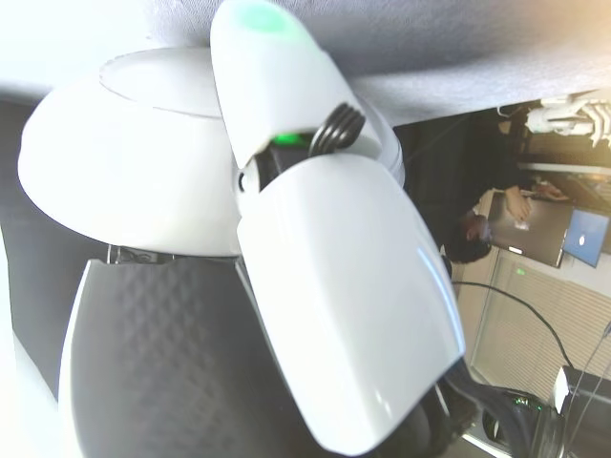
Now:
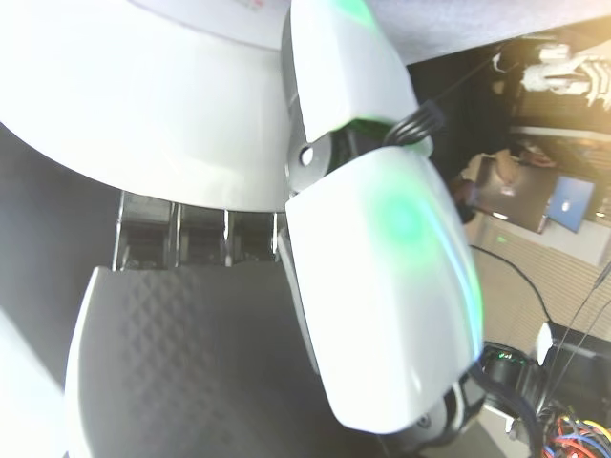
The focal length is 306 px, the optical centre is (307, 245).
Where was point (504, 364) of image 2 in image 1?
[521, 410]
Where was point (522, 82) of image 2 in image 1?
[526, 124]
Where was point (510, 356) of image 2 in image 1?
[527, 402]
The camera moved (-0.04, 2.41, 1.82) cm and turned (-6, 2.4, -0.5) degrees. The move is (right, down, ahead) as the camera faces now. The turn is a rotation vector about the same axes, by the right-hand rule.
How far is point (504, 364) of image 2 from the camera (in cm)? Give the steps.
In image 1: (521, 410)
Lens distortion: too large to triangulate
Depth ≈ 41.8 cm
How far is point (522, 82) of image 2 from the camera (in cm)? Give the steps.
In image 1: (526, 124)
Lens distortion: too large to triangulate
Depth ≈ 79.7 cm
